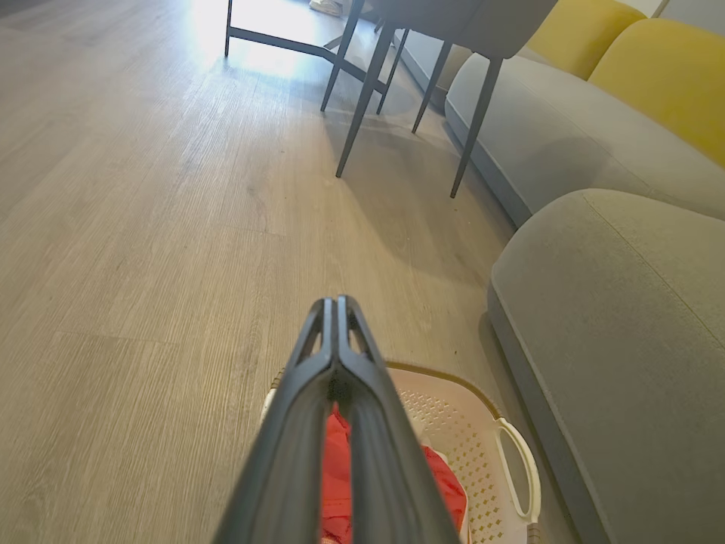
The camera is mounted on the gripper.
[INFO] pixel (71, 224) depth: 66.5 cm.
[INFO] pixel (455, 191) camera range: 118.1 cm.
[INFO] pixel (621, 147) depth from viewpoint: 85.9 cm.
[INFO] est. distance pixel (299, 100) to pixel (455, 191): 70.8 cm.
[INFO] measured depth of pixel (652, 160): 82.9 cm.
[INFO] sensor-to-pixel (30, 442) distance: 41.3 cm.
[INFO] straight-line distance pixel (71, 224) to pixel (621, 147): 118.8 cm.
